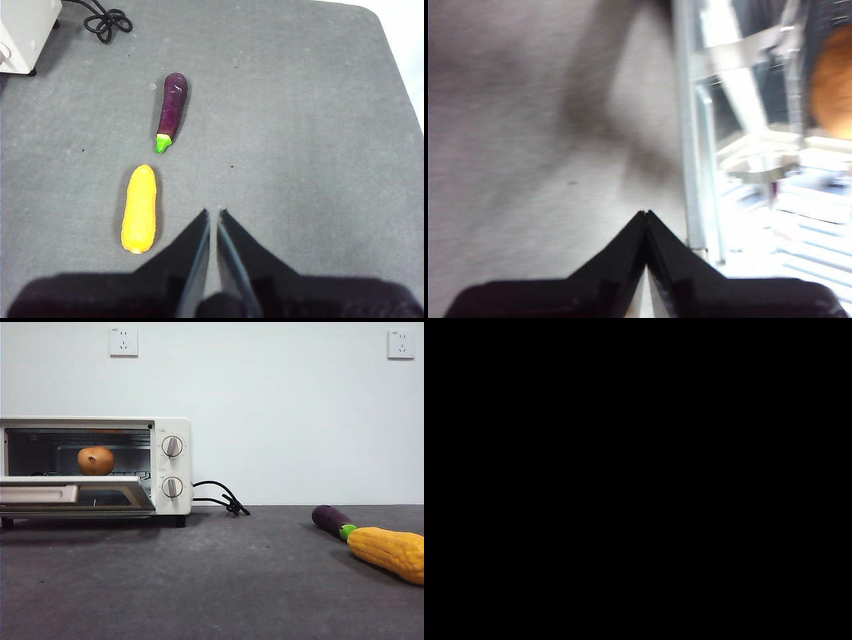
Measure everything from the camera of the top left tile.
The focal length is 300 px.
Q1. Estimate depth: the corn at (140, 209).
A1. Roughly 40.7 cm

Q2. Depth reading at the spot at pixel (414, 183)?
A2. Roughly 53.1 cm

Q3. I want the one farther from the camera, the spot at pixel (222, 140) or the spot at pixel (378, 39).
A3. The spot at pixel (378, 39)

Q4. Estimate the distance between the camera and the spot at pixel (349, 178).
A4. Roughly 52.3 cm

